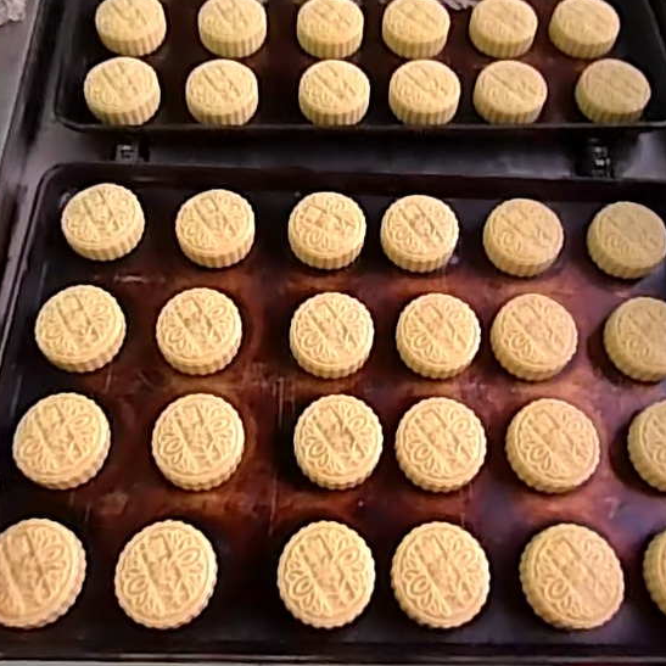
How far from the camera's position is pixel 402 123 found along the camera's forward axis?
68.7 centimetres

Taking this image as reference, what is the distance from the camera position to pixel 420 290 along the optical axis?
25.46 inches

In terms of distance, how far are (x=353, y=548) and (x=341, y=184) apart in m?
0.319

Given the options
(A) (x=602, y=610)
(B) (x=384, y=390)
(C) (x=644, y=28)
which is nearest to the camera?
(A) (x=602, y=610)

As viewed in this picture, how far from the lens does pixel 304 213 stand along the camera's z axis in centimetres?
64.1

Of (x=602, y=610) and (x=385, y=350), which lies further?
(x=385, y=350)

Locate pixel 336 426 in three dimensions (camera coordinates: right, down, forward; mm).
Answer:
(3, 70, 570)

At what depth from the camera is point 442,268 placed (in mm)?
657

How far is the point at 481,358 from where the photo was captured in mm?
623

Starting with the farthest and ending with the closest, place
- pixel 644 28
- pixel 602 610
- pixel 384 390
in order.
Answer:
pixel 644 28
pixel 384 390
pixel 602 610

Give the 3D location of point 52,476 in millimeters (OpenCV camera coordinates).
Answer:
(-204, 103, 551)

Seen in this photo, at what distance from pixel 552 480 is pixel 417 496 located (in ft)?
0.336

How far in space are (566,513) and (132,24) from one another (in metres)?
0.595

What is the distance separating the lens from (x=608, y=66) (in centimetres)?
69.7

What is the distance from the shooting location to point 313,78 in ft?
2.242

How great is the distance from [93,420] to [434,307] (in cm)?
28.4

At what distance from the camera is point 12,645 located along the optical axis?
0.510m

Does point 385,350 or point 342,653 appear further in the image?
point 385,350

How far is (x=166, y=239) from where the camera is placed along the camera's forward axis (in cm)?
65.7

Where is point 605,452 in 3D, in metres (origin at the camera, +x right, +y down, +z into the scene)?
(0.217, 0.093, 0.594)

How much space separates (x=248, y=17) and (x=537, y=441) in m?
0.490

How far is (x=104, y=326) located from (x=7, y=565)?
0.183 m

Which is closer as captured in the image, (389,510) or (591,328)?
(389,510)
